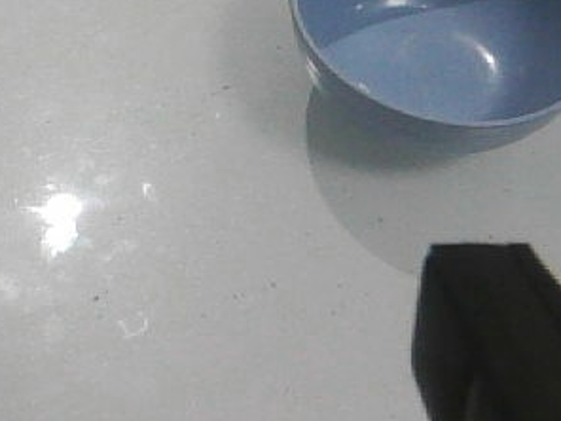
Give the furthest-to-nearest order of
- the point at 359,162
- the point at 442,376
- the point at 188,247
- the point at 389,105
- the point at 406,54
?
the point at 406,54 > the point at 359,162 > the point at 188,247 > the point at 389,105 > the point at 442,376

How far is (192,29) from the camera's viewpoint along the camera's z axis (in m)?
0.457

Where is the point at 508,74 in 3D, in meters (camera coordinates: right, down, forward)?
(0.107, -0.064, 0.445)

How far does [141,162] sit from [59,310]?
77 millimetres

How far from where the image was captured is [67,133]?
41.7 cm

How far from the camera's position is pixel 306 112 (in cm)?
43.7

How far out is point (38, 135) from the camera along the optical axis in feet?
1.362

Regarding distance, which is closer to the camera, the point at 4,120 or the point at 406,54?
the point at 4,120

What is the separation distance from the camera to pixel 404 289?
0.395m

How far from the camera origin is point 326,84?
0.392 meters

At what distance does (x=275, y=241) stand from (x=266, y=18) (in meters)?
0.128

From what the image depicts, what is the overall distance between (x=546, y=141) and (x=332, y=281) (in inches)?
5.01

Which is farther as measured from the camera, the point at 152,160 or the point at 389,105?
the point at 152,160

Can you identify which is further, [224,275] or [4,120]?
[4,120]

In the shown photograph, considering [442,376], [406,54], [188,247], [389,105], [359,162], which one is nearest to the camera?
[442,376]

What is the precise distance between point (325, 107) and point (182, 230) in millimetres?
94

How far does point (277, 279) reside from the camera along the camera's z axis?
1.283 ft

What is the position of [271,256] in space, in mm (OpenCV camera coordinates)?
(-4, 19, 396)

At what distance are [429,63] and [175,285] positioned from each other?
0.553 feet

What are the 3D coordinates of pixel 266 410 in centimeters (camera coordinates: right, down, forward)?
(-0.6, 7.4, 36.4)

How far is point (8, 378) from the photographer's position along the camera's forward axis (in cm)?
35.9

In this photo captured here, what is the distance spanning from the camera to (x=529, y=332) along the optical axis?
9.6 centimetres

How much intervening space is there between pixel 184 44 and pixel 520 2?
16.1cm
